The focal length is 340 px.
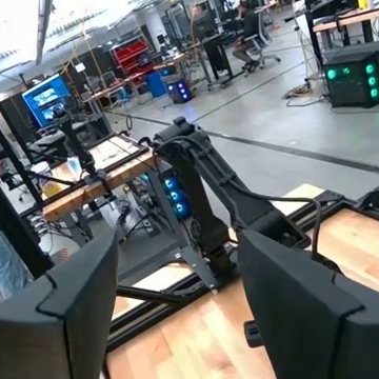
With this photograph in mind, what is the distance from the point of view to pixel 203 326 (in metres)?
0.77

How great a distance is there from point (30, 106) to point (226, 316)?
3.28 metres

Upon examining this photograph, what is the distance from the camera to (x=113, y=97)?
591.2 centimetres

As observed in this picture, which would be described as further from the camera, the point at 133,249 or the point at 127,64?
the point at 127,64

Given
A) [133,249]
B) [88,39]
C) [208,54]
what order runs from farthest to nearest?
[208,54] > [88,39] > [133,249]

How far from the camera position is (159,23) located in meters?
5.76

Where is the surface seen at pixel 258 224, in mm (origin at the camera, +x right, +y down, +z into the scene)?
(104, 54, 542)

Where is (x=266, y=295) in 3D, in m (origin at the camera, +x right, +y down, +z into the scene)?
(0.019, 0.027, 0.090)

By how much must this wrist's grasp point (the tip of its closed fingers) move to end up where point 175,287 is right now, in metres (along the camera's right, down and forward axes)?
(-0.037, 0.235, 0.771)

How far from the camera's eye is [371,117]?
3.40m

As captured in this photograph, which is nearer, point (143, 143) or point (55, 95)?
point (143, 143)

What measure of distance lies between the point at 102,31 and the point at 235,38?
7.676 ft

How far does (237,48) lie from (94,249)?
21.422 ft

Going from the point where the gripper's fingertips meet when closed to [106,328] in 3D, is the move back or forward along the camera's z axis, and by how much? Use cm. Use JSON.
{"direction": "back", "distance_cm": 2.0}

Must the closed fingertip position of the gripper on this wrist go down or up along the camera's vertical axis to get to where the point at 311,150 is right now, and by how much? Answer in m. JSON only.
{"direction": "up", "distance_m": 0.372}

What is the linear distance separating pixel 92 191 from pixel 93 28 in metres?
4.27

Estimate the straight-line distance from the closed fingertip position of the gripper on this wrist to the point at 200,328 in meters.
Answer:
0.71

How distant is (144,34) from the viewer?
5.70 m

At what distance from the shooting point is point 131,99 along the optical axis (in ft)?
20.21

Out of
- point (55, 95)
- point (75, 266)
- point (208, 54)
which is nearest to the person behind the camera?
point (75, 266)

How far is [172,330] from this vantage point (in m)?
0.79

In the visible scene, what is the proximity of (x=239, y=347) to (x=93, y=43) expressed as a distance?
5660mm

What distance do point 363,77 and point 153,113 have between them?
11.640 ft

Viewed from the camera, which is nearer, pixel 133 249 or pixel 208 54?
pixel 133 249

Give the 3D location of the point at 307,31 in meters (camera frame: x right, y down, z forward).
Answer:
(1.383, -1.890, 4.220)

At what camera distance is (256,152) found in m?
3.73

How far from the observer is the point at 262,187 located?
9.975 ft
